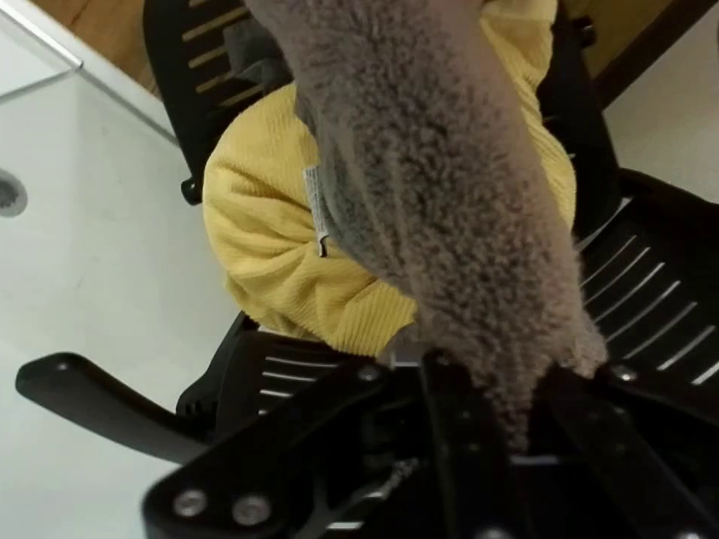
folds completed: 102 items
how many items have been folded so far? 102 items have been folded so far.
What's the camera depth reading for the point at (519, 43)? Tell me briefly. 54.9 cm from the camera.
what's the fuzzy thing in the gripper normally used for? drying or wiping things
Assess if the towel located at (436, 164) is at a larger distance from the camera than the point at (520, 507). Write 1 for yes and 0 for no. 1
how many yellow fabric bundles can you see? one
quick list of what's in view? grey fuzzy cloth, yellow ribbed fabric, black slotted plastic, black gripper, white surface
